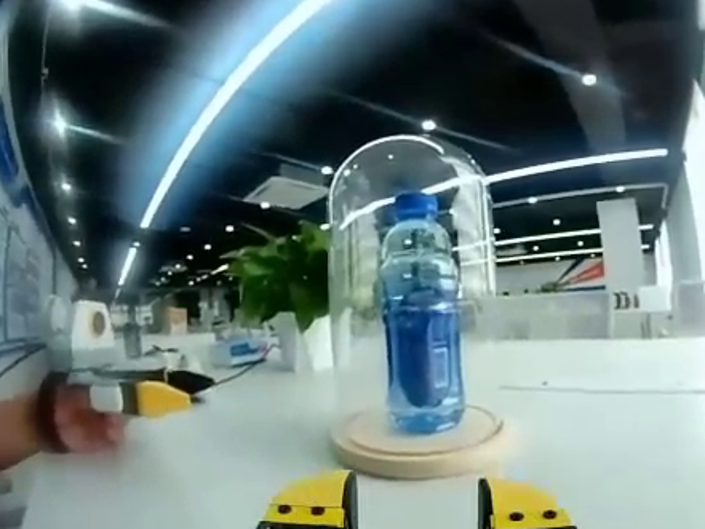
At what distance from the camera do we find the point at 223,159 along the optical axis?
3654 millimetres

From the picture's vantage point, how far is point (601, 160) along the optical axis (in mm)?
3159

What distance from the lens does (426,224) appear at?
0.283m

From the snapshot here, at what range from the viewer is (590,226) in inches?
167.20

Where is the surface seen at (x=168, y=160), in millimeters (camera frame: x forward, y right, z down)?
(3377, -2154, -1245)

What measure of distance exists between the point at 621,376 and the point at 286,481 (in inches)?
19.06

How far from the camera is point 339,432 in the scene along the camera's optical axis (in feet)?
0.897

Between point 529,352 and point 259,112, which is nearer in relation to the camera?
point 529,352

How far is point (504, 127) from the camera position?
309.6 cm

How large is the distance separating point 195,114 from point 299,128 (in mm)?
1086

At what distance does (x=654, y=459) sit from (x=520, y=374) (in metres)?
0.382

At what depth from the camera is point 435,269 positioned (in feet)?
0.883

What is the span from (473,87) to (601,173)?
2482 mm

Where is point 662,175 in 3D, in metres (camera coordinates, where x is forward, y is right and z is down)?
(3.118, 4.143, -1.496)

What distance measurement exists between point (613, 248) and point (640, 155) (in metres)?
1.677

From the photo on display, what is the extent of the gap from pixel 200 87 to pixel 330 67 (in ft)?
3.670

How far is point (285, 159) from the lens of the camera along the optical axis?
3810mm

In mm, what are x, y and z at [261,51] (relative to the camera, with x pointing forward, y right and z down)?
(1910, -678, -1442)

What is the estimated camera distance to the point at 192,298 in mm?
4841

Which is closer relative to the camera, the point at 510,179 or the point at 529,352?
the point at 529,352

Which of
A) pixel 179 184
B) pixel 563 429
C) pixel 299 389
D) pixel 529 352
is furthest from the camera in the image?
pixel 179 184

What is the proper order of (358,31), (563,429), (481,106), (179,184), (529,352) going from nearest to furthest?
(563,429) < (529,352) < (358,31) < (481,106) < (179,184)

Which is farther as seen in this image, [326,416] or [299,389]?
[299,389]
